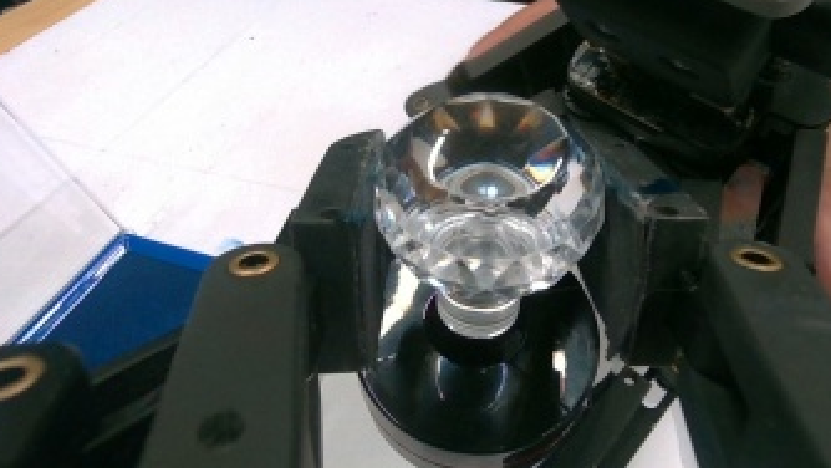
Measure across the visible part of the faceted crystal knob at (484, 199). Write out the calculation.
Real size ≈ 3.2 cm
Endpoints: (410, 270), (563, 124)
Size in pixels = √((563 − 410)² + (270 − 124)²) = 211 px
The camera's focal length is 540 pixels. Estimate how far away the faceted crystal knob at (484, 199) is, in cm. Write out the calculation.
Depth = focal length × real size ÷ size in pixels = 540 × 3.2 ÷ 211 = 8.2 cm
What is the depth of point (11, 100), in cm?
36.2
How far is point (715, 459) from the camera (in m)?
0.07
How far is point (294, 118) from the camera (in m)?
0.35
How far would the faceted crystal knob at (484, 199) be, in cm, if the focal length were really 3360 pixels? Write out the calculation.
Depth = focal length × real size ÷ size in pixels = 3360 × 3.2 ÷ 211 = 51.0 cm
